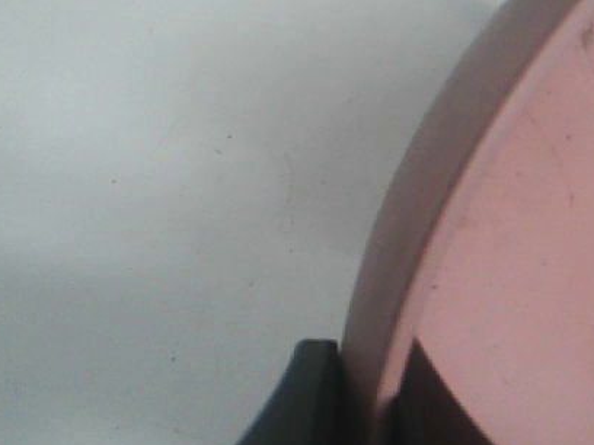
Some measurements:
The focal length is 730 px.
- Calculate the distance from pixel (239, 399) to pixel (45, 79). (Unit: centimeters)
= 13.7
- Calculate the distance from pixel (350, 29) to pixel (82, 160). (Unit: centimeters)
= 9.7
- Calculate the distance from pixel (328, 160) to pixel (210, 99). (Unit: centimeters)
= 5.1
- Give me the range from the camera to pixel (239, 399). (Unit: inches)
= 11.0
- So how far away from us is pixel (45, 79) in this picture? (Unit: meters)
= 0.204
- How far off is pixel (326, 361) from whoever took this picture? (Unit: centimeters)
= 10.6
